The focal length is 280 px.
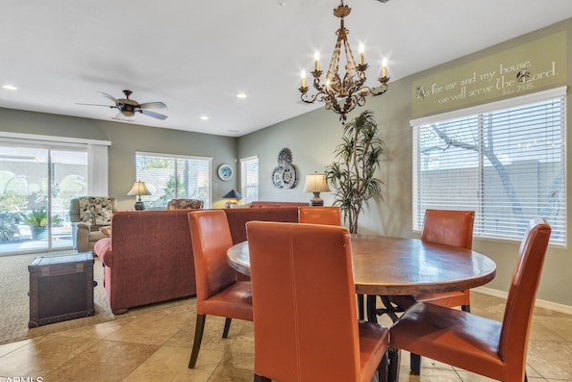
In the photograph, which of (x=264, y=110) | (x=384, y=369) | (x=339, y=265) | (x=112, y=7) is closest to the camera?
(x=339, y=265)

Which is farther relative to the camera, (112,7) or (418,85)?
(418,85)

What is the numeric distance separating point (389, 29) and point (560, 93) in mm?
1639

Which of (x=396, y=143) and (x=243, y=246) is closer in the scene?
(x=243, y=246)

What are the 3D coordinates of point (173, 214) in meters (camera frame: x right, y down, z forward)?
(-1.10, 0.23, 2.74)

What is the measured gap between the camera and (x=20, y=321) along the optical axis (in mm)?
2279

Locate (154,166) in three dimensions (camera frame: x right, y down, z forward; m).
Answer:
(-3.02, -0.55, 6.42)

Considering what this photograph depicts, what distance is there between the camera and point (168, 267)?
8.97 ft

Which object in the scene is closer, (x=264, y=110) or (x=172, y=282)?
(x=172, y=282)

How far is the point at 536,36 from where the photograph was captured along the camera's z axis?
8.97 ft

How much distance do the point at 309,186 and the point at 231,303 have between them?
9.42 ft

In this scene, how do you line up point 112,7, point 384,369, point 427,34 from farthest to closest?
1. point 427,34
2. point 112,7
3. point 384,369

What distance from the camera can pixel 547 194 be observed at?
105 inches

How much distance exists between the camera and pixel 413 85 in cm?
367

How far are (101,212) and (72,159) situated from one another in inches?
52.9

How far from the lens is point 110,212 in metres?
5.28

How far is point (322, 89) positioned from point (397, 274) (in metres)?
1.46

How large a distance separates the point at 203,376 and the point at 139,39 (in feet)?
9.91

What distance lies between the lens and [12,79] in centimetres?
371

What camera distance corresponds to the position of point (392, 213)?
3910mm

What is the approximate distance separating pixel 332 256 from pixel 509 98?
10.2 ft

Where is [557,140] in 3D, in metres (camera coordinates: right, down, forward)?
(2.50, -0.47, 2.65)

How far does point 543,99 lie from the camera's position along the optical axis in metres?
2.69
